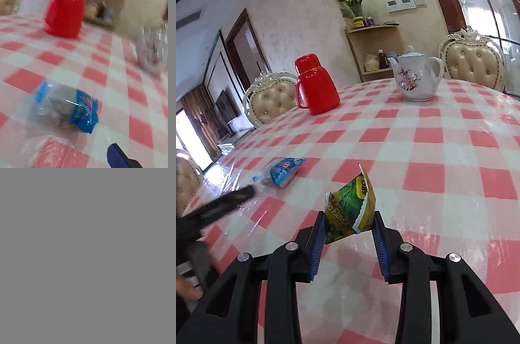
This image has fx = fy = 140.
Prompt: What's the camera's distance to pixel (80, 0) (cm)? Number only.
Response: 45.0

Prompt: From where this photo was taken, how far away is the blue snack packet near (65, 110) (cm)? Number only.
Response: 16.2

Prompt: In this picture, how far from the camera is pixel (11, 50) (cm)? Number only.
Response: 31.4

